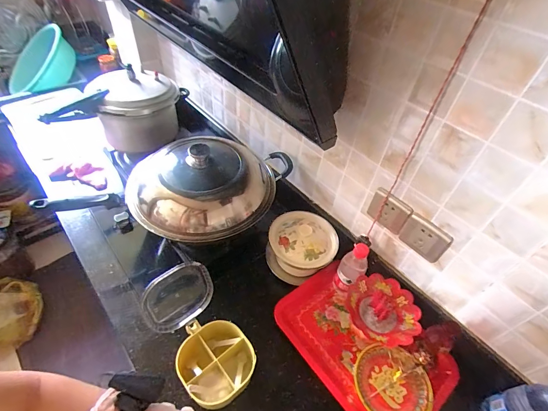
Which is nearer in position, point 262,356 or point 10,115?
point 262,356

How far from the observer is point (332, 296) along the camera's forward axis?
0.808 metres

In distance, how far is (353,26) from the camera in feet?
1.936

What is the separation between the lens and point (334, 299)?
80.6 cm

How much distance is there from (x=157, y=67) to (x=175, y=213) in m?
0.810

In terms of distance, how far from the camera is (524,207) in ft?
1.579

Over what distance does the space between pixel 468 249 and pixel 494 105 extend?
27.0 centimetres

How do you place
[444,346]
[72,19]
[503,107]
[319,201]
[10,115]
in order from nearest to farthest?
1. [503,107]
2. [444,346]
3. [319,201]
4. [10,115]
5. [72,19]

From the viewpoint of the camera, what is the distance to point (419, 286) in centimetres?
72.2

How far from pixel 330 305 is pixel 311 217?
23.5cm

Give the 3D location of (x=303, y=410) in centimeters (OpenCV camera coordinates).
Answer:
(6.2, 42.4, 63.6)

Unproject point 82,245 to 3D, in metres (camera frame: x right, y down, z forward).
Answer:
(-0.528, 0.110, 0.847)

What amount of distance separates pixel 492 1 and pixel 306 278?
0.660m

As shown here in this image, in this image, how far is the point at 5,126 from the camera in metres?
1.248

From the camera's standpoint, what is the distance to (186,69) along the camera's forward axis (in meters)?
1.166

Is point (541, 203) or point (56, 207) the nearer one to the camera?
point (541, 203)

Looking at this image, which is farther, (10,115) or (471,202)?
(10,115)

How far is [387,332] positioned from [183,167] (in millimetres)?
597

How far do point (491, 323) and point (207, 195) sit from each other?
2.124 ft

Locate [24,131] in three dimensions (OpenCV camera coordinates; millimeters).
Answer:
(-1035, -309, 1278)

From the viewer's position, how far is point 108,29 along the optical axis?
138.6cm

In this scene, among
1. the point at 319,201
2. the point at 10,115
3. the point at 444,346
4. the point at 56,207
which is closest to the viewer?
the point at 444,346

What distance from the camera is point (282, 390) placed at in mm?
661
